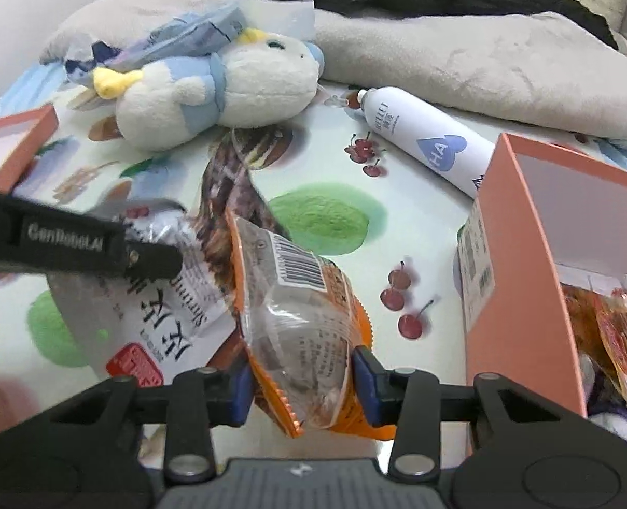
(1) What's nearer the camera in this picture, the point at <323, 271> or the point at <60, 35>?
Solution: The point at <323, 271>.
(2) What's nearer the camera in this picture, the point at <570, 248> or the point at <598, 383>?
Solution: The point at <598, 383>.
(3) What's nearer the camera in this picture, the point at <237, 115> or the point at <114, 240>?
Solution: The point at <114, 240>.
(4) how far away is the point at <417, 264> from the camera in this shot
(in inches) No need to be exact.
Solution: 12 in.
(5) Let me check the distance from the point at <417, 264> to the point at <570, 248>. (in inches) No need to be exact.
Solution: 6 in.
